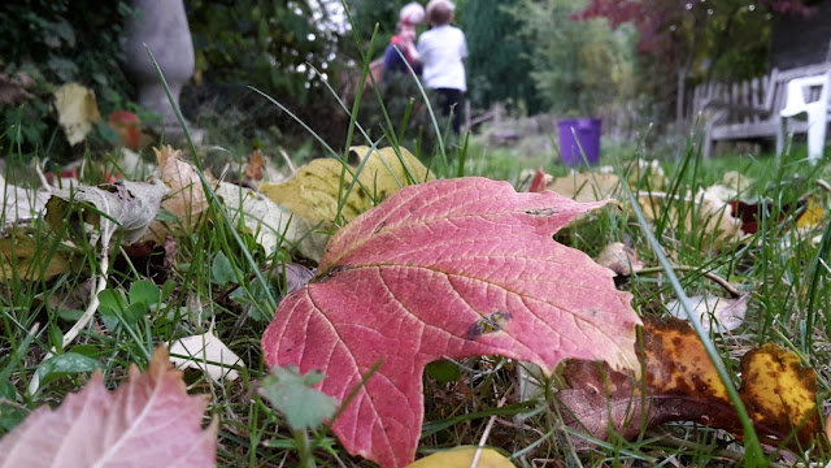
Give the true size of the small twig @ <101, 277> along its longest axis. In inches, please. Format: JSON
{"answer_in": 2.3}
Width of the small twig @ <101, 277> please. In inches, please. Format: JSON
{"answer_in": 0.1}
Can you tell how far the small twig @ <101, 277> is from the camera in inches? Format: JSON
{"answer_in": 11.6}
